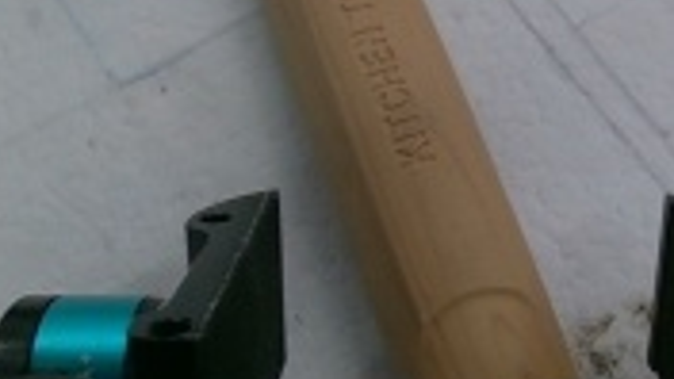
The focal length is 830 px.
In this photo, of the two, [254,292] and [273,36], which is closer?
[254,292]

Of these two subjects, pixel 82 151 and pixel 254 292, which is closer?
pixel 254 292

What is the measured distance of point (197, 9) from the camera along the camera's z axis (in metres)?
0.140

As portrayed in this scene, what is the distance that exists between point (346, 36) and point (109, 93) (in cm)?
4.1

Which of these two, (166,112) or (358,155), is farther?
(166,112)

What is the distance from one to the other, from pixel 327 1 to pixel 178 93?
29 mm

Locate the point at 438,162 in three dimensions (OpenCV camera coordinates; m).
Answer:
(0.013, -0.003, 0.108)

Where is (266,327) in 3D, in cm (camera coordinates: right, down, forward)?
(-0.8, 1.5, 9.3)

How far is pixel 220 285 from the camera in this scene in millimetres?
77

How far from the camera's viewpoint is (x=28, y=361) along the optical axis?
76mm

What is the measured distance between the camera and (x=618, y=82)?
0.443 ft

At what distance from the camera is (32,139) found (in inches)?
5.15

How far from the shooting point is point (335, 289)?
0.121 metres

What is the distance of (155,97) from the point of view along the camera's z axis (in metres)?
0.134

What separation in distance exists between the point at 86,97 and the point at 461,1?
0.063m

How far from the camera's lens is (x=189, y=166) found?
0.129 m

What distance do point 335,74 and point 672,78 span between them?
0.195ft

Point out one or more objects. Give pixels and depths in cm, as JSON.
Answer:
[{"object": "handle", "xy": [384, 124], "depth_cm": 11.1}]
